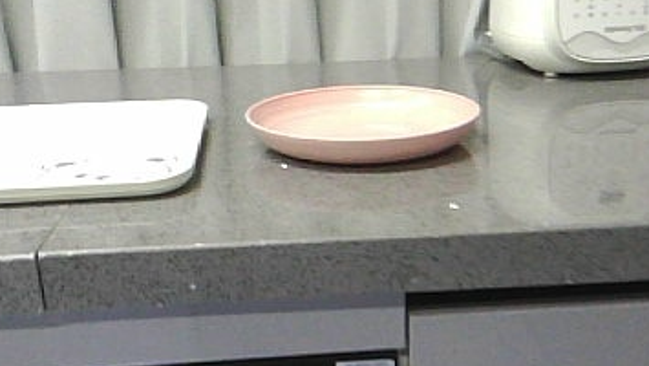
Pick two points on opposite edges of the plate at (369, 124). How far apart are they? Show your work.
True size ~ 19.2 cm
Edges: (251, 124), (474, 124)
Apparent size = 474 - 251 = 223 px
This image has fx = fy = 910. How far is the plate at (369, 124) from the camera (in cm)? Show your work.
Distance from the camera = focal length * true size / apparent size = 910 * 19.2 / 223 = 78.3 cm
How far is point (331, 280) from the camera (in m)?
0.570
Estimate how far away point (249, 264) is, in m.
0.562
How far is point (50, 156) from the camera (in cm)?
74.3
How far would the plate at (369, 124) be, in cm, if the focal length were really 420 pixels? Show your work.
Distance from the camera = focal length * true size / apparent size = 420 * 19.2 / 223 = 36.2 cm
